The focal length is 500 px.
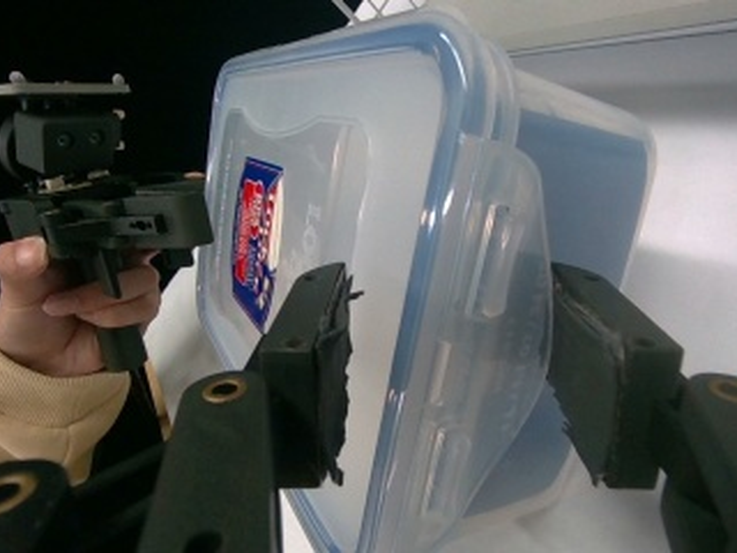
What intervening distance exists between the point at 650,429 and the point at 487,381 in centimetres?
2.7

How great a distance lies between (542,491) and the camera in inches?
4.91

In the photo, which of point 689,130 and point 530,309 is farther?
point 689,130

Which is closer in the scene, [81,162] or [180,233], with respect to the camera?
[180,233]

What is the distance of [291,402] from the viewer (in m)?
0.070

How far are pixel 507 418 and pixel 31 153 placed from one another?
0.275 m

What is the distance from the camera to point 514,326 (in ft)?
0.284

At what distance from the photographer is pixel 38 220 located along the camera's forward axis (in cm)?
24.4

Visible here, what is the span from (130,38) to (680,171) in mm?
1047

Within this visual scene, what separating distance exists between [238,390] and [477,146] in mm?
49

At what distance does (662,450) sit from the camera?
0.222 ft

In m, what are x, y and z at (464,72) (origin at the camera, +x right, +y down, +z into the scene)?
(0.015, -0.032, 0.076)

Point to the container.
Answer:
(378, 148)

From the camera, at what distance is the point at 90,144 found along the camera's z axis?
27.8cm

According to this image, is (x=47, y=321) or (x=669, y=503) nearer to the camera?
(x=669, y=503)

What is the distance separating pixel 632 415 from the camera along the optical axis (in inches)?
2.71

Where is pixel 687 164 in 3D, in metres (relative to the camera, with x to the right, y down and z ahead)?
(0.105, -0.037, 0.156)

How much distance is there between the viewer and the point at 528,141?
0.289 ft
